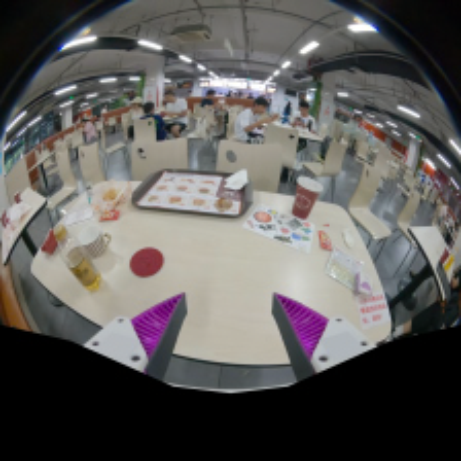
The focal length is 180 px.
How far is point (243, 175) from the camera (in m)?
0.689
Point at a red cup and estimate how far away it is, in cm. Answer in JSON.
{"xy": [305, 198], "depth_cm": 52.8}
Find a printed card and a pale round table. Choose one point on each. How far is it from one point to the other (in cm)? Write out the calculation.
Printed card: at (276, 227), depth ≈ 53.9 cm
Pale round table: at (217, 268), depth ≈ 41.2 cm
Offset across the image ≈ 19.7 cm
Depth offset = 53.9 - 41.2 = 12.7 cm
Distance = sqrt(offset across the image^2 + depth offset^2) = sqrt(19.7^2 + 12.7^2) = 23.4 cm
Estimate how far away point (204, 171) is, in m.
0.744
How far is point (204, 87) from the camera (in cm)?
550.4
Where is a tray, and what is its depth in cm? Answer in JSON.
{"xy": [190, 194], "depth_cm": 62.2}
